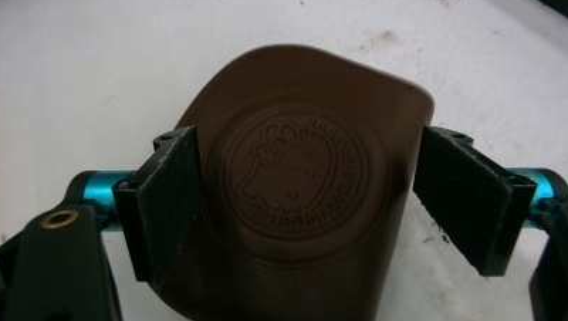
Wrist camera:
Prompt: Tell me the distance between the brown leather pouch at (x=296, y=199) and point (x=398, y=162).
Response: In the real scene, the brown leather pouch at (x=296, y=199) and point (x=398, y=162) are separated by 35 mm, point to point.

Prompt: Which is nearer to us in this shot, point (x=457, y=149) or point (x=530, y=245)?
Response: Out of point (x=457, y=149) and point (x=530, y=245), closest to the camera is point (x=457, y=149).

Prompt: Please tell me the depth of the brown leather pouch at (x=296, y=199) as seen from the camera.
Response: The brown leather pouch at (x=296, y=199) is at a depth of 98 mm.

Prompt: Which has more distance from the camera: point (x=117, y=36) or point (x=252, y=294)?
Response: Given point (x=252, y=294) and point (x=117, y=36), the farther one from the lens is point (x=117, y=36).

